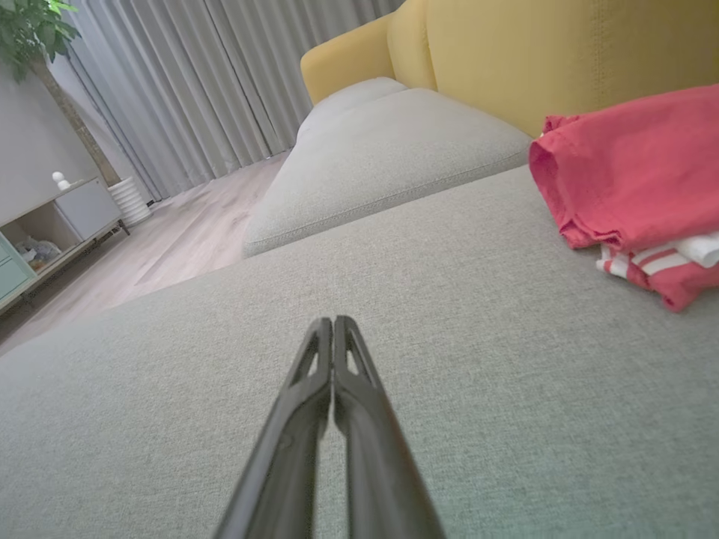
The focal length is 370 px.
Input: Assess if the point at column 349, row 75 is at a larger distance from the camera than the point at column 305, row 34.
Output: no
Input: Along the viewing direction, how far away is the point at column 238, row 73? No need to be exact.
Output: 324 centimetres
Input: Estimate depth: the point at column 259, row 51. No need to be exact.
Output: 317 centimetres
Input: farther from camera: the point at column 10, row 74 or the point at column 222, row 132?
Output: the point at column 222, row 132
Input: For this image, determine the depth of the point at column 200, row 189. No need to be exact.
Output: 340 centimetres
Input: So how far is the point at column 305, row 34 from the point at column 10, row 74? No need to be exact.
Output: 224 centimetres
